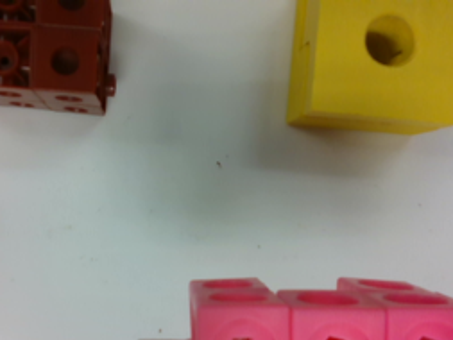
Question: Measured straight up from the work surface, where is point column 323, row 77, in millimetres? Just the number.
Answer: 30

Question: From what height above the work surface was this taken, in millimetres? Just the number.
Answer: 207

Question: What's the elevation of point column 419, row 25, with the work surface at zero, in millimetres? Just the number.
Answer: 30

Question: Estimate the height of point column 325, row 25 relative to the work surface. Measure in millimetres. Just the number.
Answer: 30

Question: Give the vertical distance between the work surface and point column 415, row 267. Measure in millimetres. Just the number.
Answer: 0

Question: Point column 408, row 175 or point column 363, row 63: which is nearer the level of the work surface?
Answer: point column 408, row 175

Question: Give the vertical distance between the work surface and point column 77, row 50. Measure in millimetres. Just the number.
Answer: 38

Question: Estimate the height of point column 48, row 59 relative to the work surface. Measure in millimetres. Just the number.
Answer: 38

